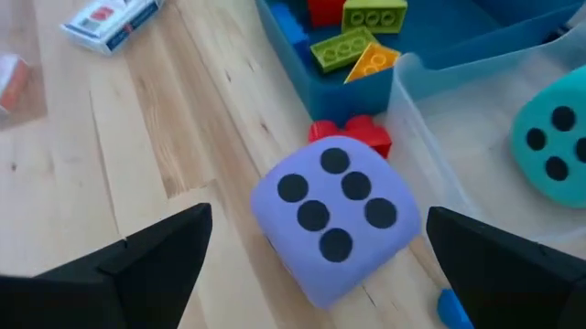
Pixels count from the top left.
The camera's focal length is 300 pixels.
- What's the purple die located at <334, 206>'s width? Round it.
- Maybe 8 centimeters.
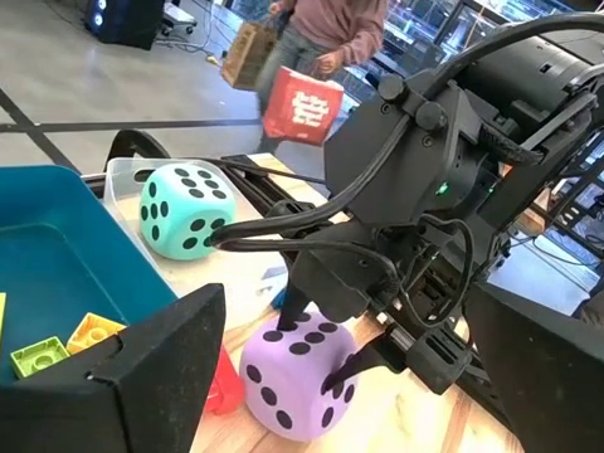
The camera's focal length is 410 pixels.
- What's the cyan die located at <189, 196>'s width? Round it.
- Maybe 10 centimeters.
